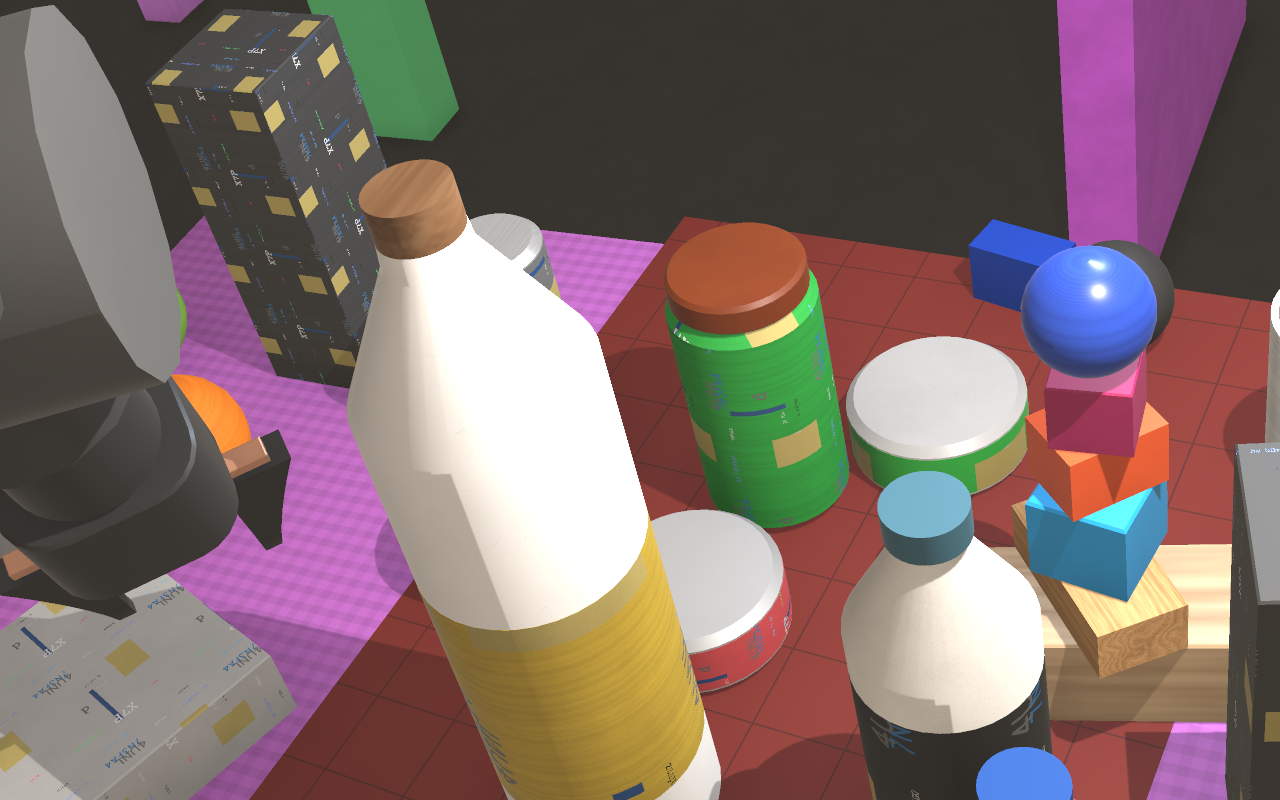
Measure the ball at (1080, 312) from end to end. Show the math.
Actual size ≈ 4.4 cm
Opposite edges: (1021, 312), (1156, 312)
Size in pixels = 1156 - 1021 = 135 px
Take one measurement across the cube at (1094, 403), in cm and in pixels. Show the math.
Actual size ≈ 3.5 cm
Opposite edges: (1045, 403), (1145, 403)
Size in pixels = 1145 - 1045 = 100 px
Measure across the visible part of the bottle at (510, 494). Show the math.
Actual size ≈ 8.5 cm
Opposite edges: (393, 528), (632, 460)
Size in pixels = sqrt((632 - 393)^2 + (528 - 460)^2) = 248 px
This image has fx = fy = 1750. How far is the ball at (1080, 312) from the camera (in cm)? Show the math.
Depth = focal length * actual size / size in pixels = 1750 * 4.4 / 135 = 57.0 cm
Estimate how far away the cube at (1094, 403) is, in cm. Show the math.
Depth = focal length * actual size / size in pixels = 1750 * 3.5 / 100 = 61.2 cm
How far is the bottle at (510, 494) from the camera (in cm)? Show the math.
Depth = focal length * actual size / size in pixels = 1750 * 8.5 / 248 = 60.0 cm
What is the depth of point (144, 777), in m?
0.76
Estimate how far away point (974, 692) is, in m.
0.57
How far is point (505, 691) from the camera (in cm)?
63.0
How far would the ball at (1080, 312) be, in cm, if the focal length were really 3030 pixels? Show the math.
Depth = focal length * actual size / size in pixels = 3030 * 4.4 / 135 = 98.8 cm
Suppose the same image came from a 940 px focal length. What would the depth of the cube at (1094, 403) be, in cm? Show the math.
Depth = focal length * actual size / size in pixels = 940 * 3.5 / 100 = 32.9 cm
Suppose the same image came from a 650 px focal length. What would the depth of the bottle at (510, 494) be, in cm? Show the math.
Depth = focal length * actual size / size in pixels = 650 * 8.5 / 248 = 22.3 cm
